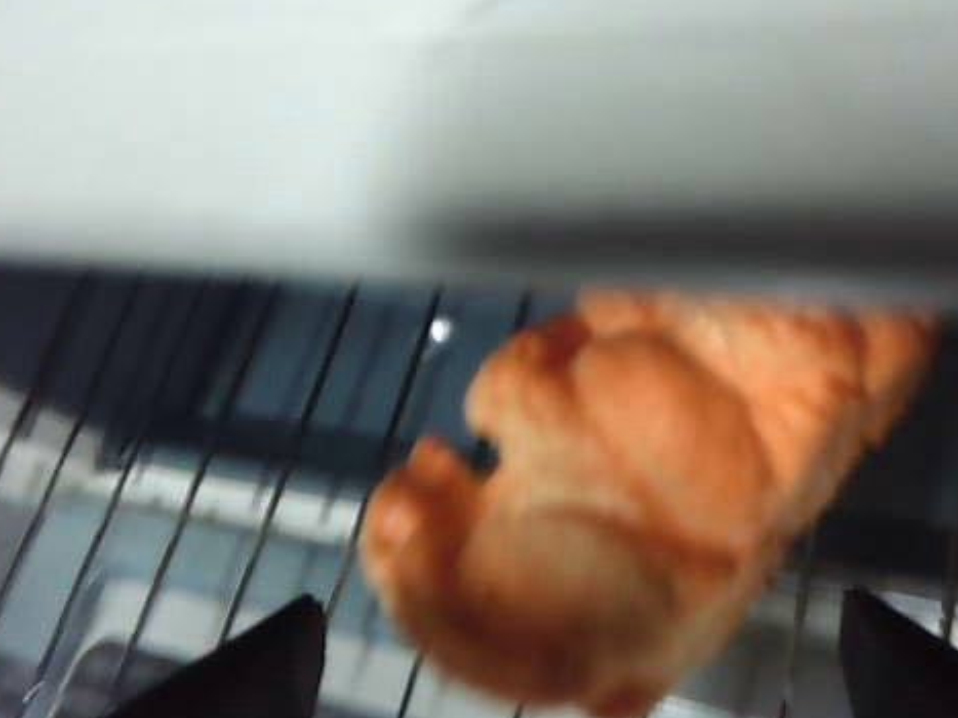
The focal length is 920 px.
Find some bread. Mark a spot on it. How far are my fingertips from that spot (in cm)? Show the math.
Where the fingertips would meet: at (587, 623), depth ≈ 12.3 cm
Bread: at (626, 497), depth ≈ 12.3 cm
Ahead = object depth - fingertip depth = 12.3 - 12.3 = 0.0 cm
Right of the fingertips ≈ 0.5 cm
Down from the fingertips ≈ -1.7 cm
Distance = √(ahead² + right² + down²) = √(0.0² + 0.5² + (-1.7)²) = 1.8 cm
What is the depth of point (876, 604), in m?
0.116
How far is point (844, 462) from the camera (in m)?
0.135
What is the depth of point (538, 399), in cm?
12.6
